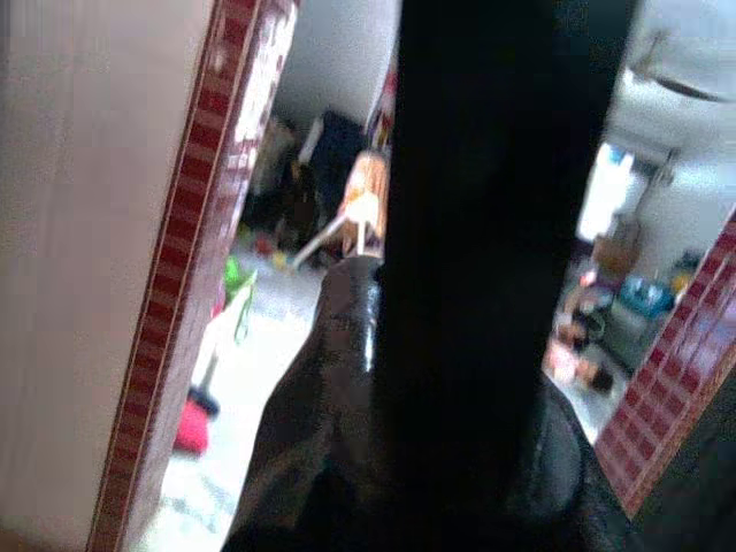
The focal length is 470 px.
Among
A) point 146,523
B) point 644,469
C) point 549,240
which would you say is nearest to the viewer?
point 549,240

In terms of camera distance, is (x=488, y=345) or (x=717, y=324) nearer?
(x=488, y=345)

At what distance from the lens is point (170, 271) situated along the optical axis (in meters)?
0.732

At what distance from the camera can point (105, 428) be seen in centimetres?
83.4

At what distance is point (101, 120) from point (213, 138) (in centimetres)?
17.3

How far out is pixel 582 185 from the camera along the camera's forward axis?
0.056m

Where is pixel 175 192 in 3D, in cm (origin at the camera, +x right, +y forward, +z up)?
(-29.2, 69.5, 12.2)

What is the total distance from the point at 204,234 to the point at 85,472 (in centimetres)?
53.6

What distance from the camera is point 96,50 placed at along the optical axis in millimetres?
653

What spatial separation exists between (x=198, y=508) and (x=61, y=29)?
3.281ft

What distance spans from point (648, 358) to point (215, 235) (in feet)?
2.729

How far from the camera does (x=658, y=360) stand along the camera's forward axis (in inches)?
34.20

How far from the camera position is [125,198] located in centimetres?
70.8

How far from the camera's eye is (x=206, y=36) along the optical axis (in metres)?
0.625

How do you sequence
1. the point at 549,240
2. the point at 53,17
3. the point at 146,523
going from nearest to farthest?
the point at 549,240 < the point at 53,17 < the point at 146,523

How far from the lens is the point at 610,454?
0.897 meters

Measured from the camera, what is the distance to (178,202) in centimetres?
69.9

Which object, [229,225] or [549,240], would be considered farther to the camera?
[229,225]

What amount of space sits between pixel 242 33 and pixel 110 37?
19.1 centimetres

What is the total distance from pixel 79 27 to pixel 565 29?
79.9 cm

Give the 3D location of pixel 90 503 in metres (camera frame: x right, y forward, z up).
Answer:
(-0.534, 0.885, -0.435)

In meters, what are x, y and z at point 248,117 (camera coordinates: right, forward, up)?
(-0.185, 0.707, 0.237)

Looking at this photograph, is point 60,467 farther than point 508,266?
Yes
